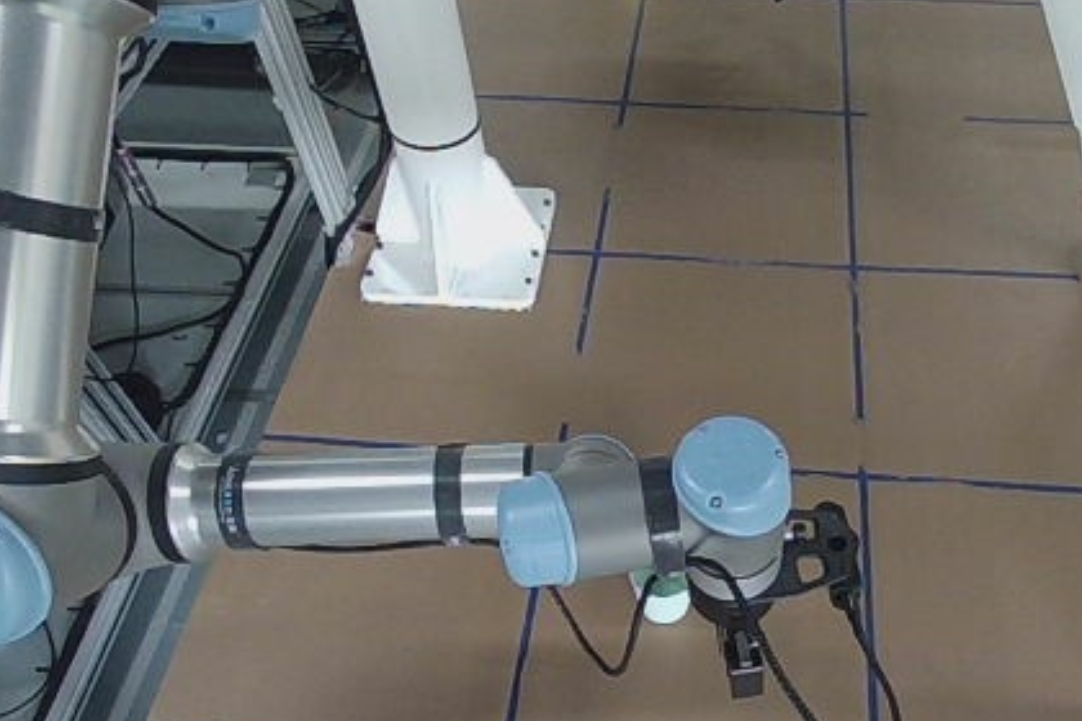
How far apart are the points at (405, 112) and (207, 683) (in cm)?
74.9
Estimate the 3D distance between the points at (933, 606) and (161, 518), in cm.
81.2
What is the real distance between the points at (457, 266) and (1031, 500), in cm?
88.1
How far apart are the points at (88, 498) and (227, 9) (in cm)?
35.0
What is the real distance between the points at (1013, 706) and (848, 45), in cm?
135.2
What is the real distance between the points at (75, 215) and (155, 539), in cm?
24.8
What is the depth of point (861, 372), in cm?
134.7
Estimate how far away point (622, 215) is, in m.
1.534
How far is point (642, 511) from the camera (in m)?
0.612
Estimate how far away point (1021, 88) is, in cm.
175.5
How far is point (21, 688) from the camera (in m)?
1.839
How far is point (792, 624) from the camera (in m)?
1.110
